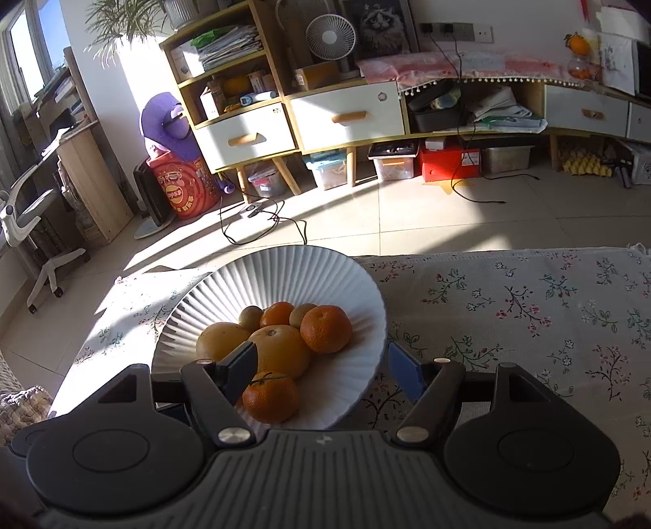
Q1. I need to know which of point (100, 237) and point (424, 48) is farther from the camera.
A1. Point (100, 237).

Q2. Quick one: depth of point (397, 330)?
A2. 246 millimetres.

Q3. how far is it point (236, 263) to point (100, 237)
A3. 1664 millimetres.

Q4. How far away from the viewer does point (307, 190) sit?
A4. 1180 millimetres.

Q5. Point (386, 379) vs point (197, 379): how much deeper into the scene is the first?
A5. 129 millimetres.

Q6. Camera distance of point (236, 263)?
A6. 310 millimetres.

Q7. Distance from point (386, 379) to point (424, 48)?
A7. 1201 millimetres.

